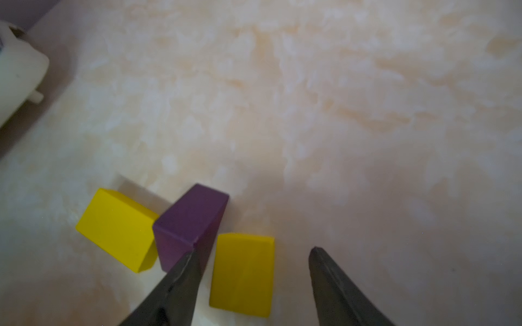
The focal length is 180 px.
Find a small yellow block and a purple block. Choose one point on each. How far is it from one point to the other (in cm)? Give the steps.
Small yellow block: at (243, 264), depth ≈ 9.0 cm
Purple block: at (185, 228), depth ≈ 10.3 cm
Difference across the image ≈ 3.5 cm
Depth difference = 10.3 - 9.0 = 1.3 cm
Total distance = √(difference across the image² + depth difference²) = √(3.5² + 1.3²) = 3.7 cm
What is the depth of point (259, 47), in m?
0.169
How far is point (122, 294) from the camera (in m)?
0.122
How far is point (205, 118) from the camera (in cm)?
15.4
